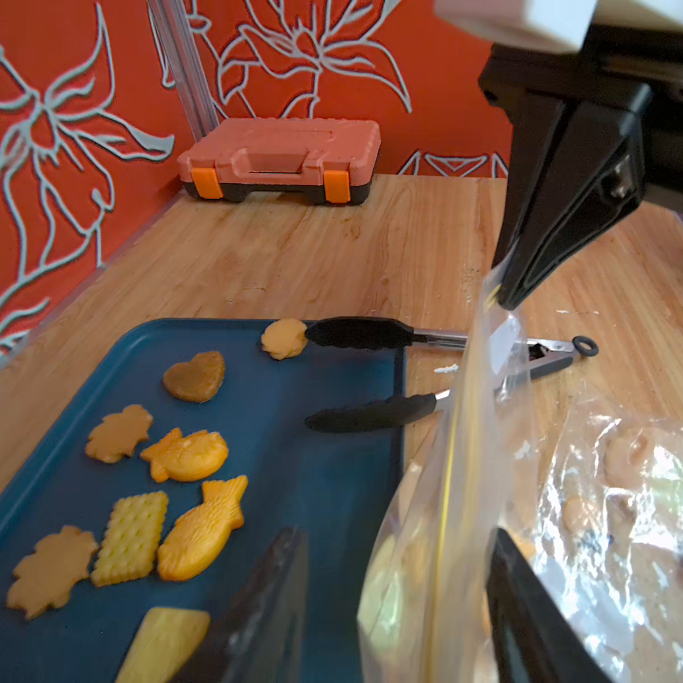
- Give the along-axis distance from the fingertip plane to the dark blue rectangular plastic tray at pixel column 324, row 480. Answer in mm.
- 133 mm
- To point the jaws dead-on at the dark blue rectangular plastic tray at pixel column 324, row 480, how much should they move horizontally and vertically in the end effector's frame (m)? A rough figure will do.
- left by 0.05 m, down by 0.12 m
